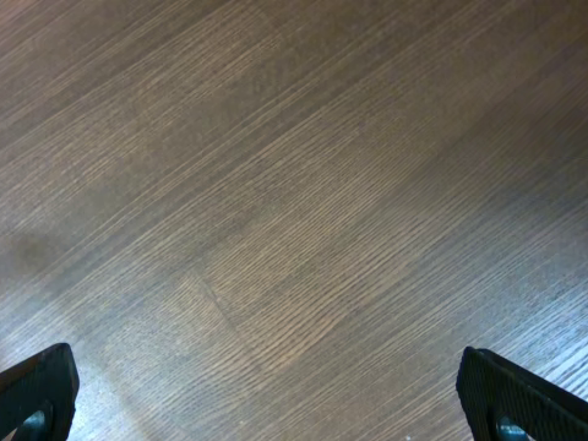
Taking depth into account, the spot at (510,237) and the spot at (413,370) are 123 mm apart.
The camera depth at the spot at (455,417) is 290 mm.
The distance from the camera to the spot at (402,72) is 317 mm.
